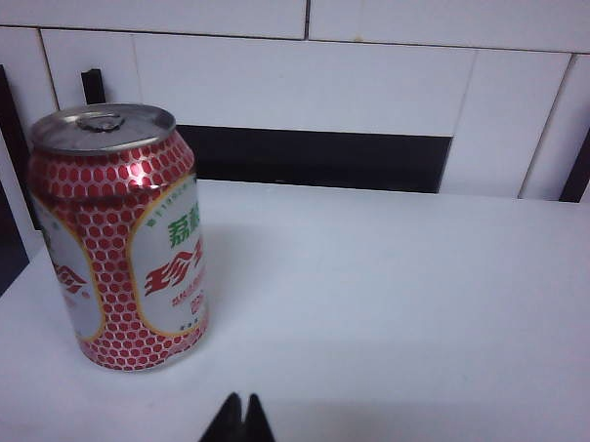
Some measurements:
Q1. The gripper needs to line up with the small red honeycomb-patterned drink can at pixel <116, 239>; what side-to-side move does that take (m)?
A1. Best guess: 0.055m left.

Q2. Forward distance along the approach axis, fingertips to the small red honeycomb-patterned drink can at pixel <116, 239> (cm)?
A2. About 7.8cm, forward only.

